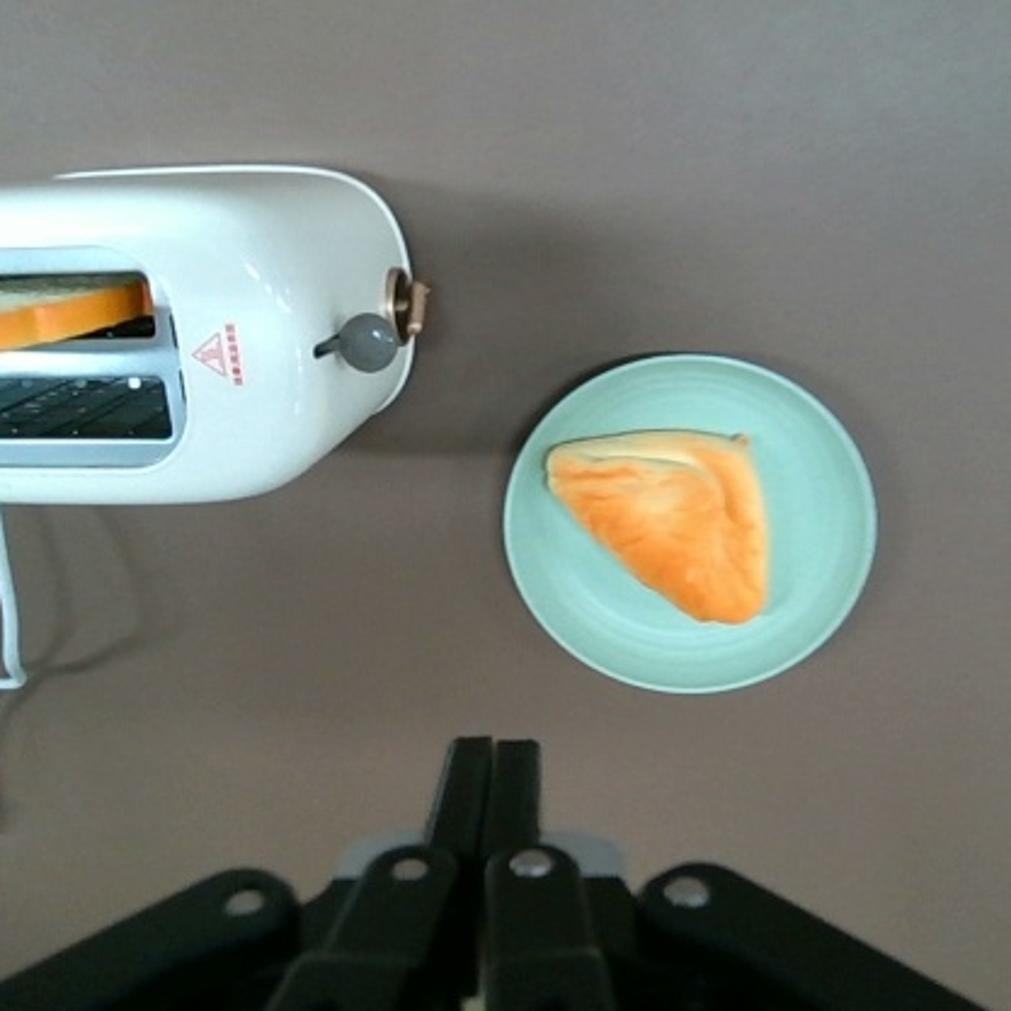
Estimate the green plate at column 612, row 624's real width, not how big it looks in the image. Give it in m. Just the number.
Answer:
0.202
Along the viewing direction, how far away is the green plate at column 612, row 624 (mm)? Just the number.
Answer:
546
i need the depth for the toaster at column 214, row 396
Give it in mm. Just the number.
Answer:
363
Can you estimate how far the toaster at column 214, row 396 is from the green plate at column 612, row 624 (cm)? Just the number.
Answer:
27.5
